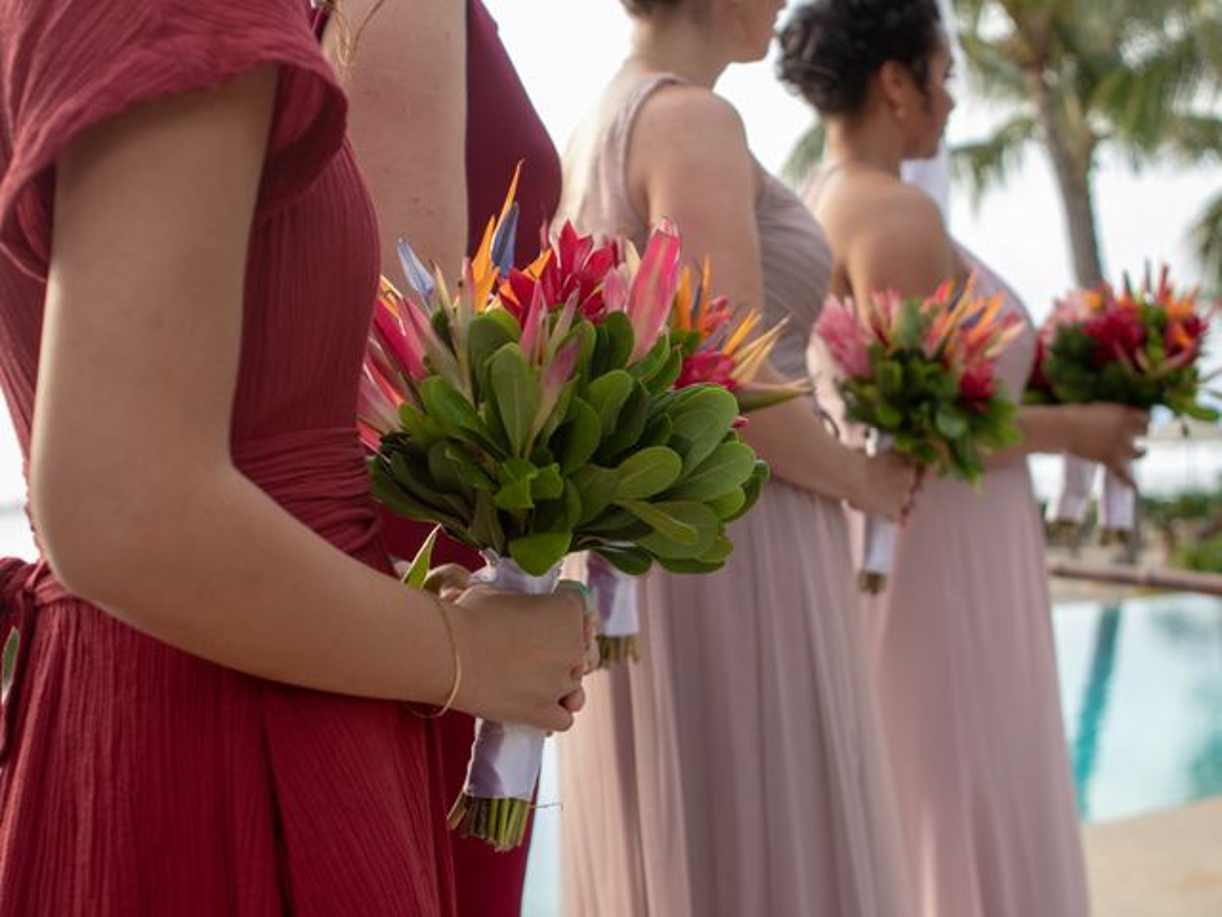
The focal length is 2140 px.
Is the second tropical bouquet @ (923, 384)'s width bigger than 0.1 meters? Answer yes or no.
Yes
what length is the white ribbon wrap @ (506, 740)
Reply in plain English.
From one end to the other, the white ribbon wrap @ (506, 740) is roughly 0.15 meters.
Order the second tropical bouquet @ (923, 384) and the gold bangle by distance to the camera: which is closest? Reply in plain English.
Comparing how far the second tropical bouquet @ (923, 384) and the gold bangle are from the camera, the nearer is the gold bangle.
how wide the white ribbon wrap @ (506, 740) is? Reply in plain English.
To grasp the white ribbon wrap @ (506, 740), the gripper must open about 0.04 meters.
